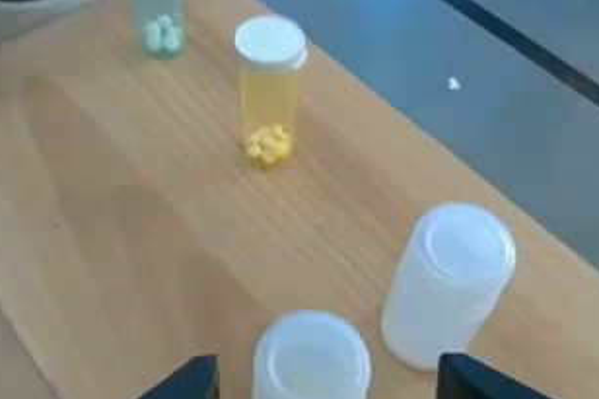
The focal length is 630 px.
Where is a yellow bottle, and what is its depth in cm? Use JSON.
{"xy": [273, 53], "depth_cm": 23.0}
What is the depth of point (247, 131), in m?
0.270
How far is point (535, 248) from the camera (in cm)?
26.1
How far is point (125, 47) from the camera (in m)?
0.313
